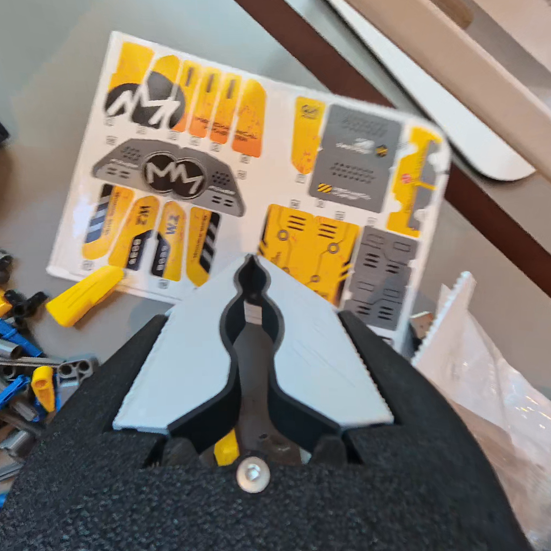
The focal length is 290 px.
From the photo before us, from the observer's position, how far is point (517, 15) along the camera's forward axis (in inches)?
3.64

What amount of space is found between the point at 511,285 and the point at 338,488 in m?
0.19

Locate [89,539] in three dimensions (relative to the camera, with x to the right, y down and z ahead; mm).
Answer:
(-28, 40, 40)

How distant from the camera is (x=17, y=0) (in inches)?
5.63

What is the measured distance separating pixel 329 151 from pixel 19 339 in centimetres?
18.4

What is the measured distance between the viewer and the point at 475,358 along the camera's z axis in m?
0.13

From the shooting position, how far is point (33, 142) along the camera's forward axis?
5.56 inches

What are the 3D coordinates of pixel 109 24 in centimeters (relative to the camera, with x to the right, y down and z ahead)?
(-8.6, -12.9, 15.1)

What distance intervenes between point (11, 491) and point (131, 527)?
0.085ft

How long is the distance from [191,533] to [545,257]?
23.2 centimetres

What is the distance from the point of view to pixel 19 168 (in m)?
0.14

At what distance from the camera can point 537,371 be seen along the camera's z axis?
0.18m

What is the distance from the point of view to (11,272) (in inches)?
5.32

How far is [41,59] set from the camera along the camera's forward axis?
0.471 feet

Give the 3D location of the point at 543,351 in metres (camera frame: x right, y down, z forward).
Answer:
(0.159, 0.046, 0.185)

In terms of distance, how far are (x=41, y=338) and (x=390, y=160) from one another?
208mm

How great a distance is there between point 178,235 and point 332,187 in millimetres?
88

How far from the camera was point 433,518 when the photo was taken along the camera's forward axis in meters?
0.05
